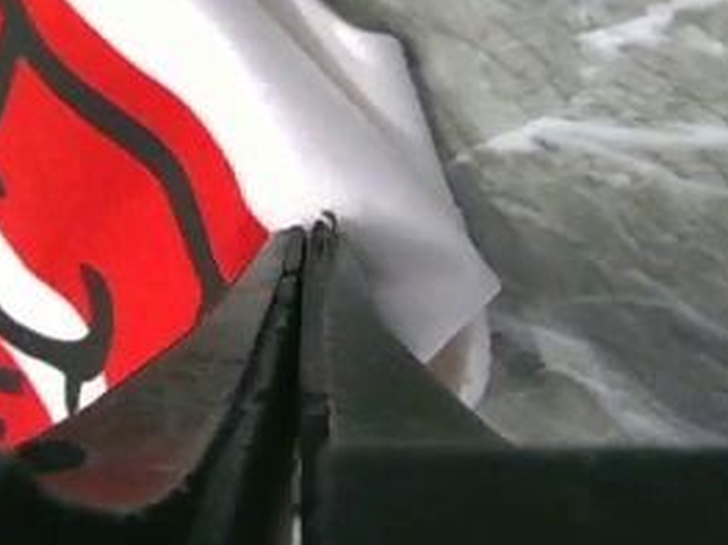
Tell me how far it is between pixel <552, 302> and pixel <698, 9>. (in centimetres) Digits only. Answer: 4.9
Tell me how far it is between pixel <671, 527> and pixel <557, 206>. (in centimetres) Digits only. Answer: 11.7
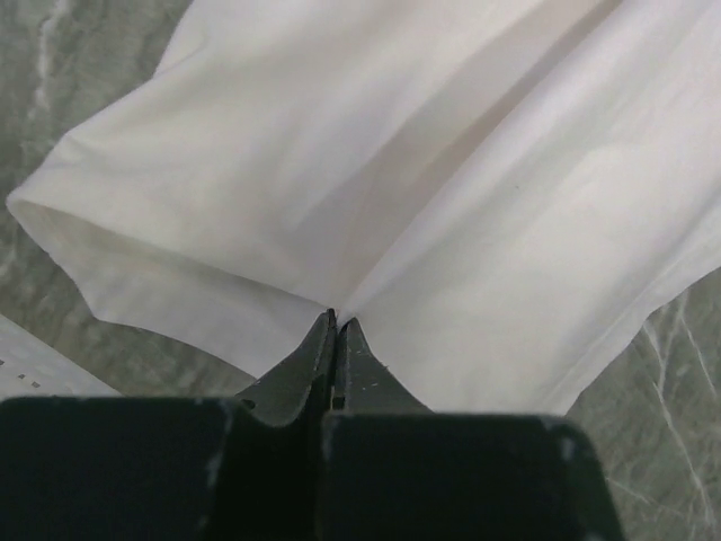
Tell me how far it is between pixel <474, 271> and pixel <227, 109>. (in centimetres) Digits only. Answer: 12.3
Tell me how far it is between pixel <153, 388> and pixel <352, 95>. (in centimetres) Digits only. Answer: 15.5
